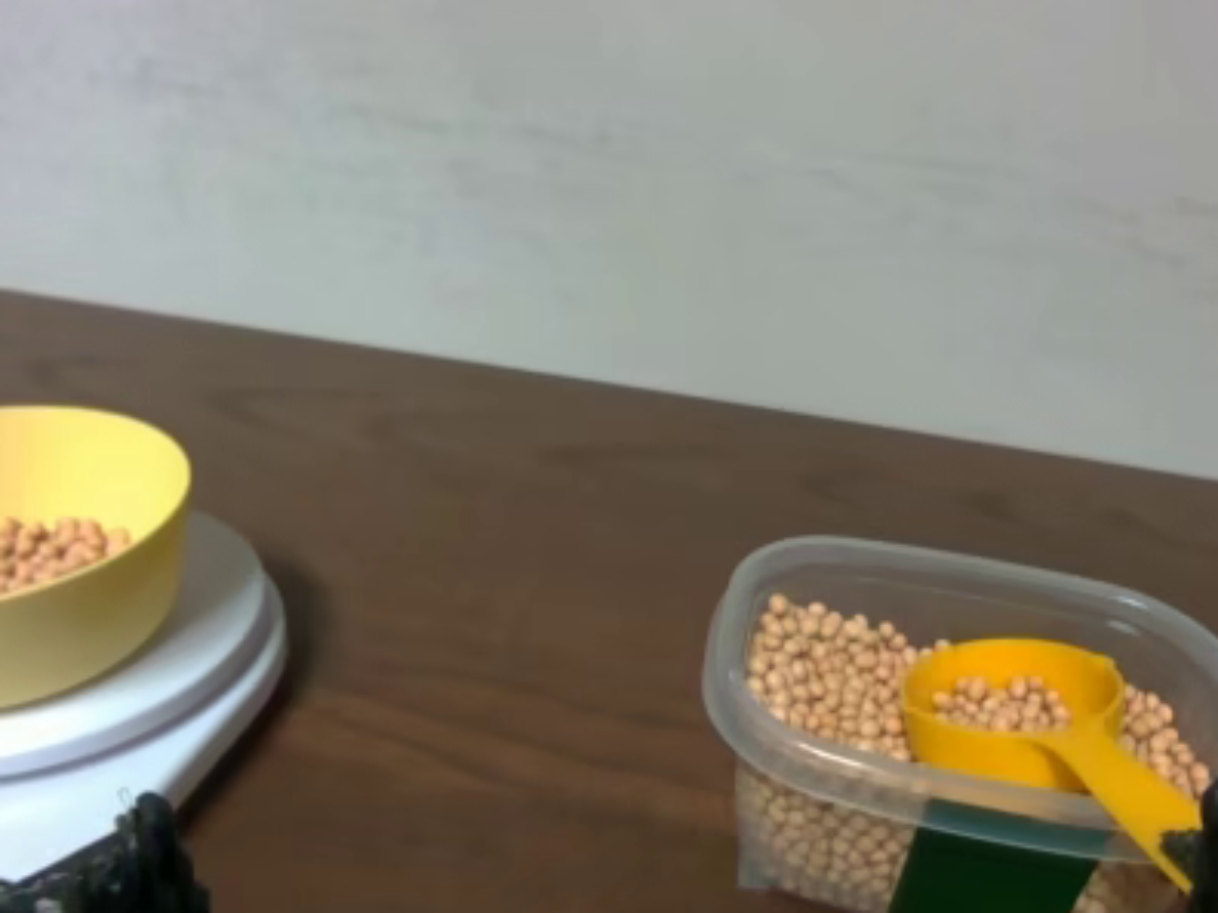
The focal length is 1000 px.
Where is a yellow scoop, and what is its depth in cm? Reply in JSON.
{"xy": [1059, 757], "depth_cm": 26.8}
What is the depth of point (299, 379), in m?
0.60
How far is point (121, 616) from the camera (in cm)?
28.5
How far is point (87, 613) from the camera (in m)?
0.27
